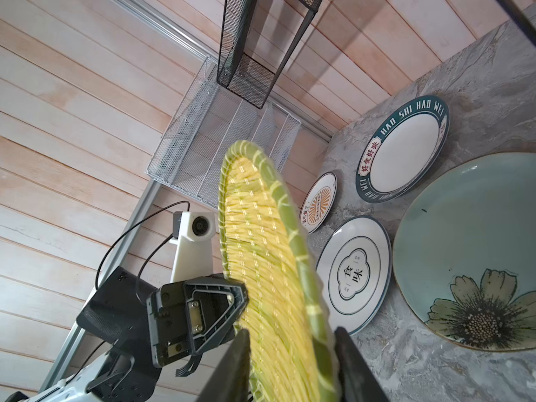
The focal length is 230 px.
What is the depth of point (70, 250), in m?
0.60
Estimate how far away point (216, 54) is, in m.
0.71
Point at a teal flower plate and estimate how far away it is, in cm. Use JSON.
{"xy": [498, 237], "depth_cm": 24.9}
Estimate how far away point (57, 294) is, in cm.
59.1
